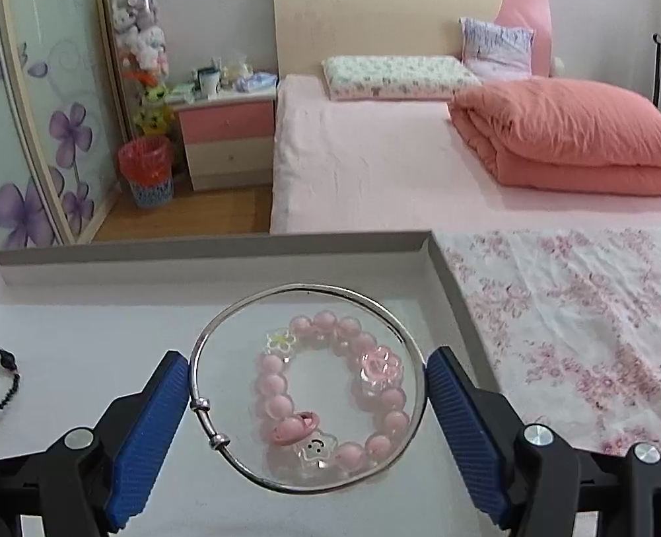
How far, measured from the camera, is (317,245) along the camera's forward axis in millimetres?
248

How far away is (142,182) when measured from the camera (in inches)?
66.89

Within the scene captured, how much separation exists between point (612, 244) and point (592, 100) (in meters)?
0.923

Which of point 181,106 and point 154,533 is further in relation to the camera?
point 181,106

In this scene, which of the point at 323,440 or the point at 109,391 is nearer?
the point at 323,440

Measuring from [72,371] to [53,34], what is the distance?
5.599ft

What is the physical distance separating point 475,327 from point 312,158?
3.337ft

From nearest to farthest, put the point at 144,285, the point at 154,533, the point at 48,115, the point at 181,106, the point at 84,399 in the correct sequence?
1. the point at 154,533
2. the point at 84,399
3. the point at 144,285
4. the point at 48,115
5. the point at 181,106

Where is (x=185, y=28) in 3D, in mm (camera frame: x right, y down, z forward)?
(-718, -1207, 1699)

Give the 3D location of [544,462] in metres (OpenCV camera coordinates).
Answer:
(0.042, 0.038, 0.064)

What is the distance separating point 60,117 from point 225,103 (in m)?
0.733

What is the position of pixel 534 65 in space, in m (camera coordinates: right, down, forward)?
(1.119, -1.073, 1.802)

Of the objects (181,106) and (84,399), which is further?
(181,106)

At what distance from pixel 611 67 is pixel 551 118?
6.149 ft

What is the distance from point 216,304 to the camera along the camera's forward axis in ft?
0.787

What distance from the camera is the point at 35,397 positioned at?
6.99 inches

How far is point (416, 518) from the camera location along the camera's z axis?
0.141 meters

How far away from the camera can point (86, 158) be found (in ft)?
5.105

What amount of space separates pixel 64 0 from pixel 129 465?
6.440ft

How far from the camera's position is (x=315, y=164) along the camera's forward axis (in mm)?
1099

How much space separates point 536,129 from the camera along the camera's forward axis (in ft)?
2.884

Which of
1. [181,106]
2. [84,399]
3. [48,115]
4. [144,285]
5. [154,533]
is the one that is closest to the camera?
[154,533]

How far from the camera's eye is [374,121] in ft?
4.448
